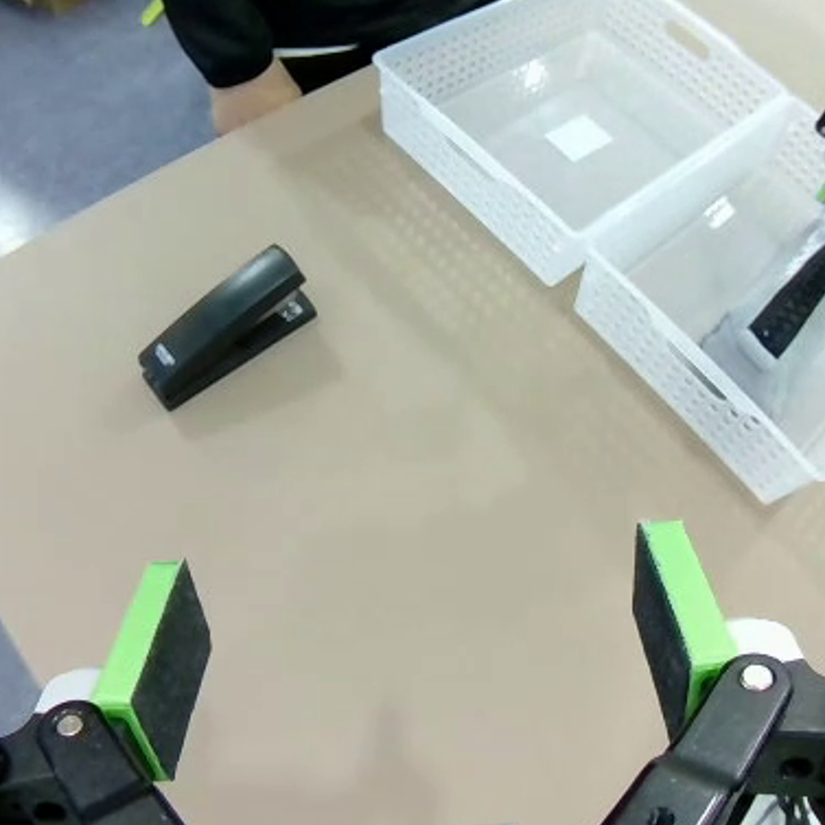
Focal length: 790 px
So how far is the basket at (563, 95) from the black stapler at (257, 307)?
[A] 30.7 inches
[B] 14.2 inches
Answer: B
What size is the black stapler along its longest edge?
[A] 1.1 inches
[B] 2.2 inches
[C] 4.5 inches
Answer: C
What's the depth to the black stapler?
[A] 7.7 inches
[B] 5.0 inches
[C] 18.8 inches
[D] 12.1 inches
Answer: C
